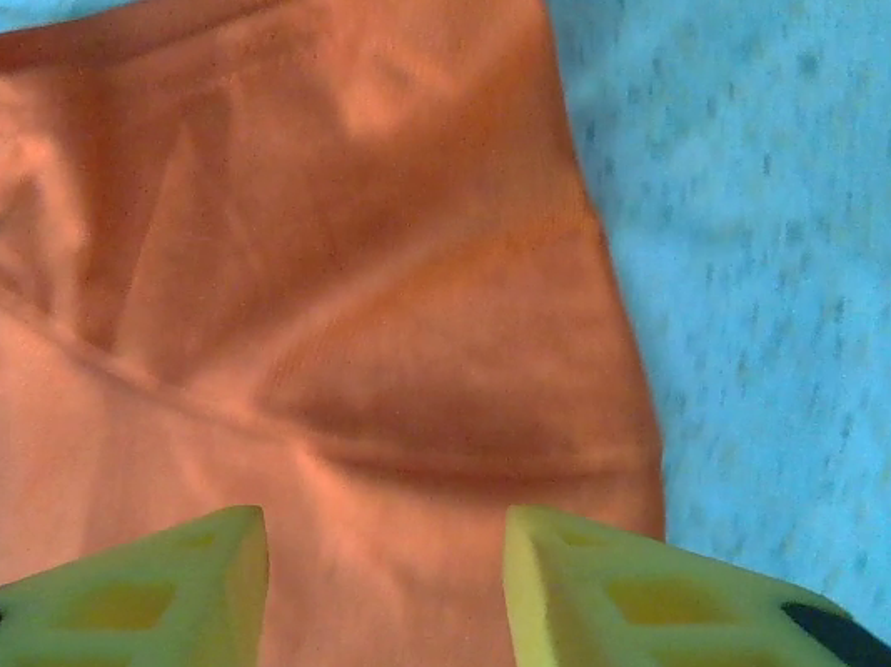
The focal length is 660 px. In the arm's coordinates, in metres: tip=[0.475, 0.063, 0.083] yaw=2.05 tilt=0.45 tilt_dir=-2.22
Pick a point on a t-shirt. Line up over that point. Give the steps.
T-shirt: at (306, 225)
Going straight down, the gripper lands at: (437, 426)
Offset right in the image ≈ -0.032 m
Offset up in the image ≈ 0.048 m
Image right, in the arm's axes = (cos(yaw), sin(yaw)) = (cos(2.05), sin(2.05)) = (-0.461, 0.887)
Image up, in the arm's axes = (-sin(yaw), cos(yaw)) = (-0.887, -0.461)
Move = offset right × image right + offset up × image up = -0.032 × (-0.461, 0.887) + 0.048 × (-0.887, -0.461) = (-0.028, -0.051) m
Goal = tip + move = (0.475, 0.063) + (-0.028, -0.051) = (0.447, 0.012) m
Length of the move = √((-0.028)² + (-0.051)²) = 0.058 m
Already lined up (within 0.02 m)? 0.058 ≥ 0.02, so no
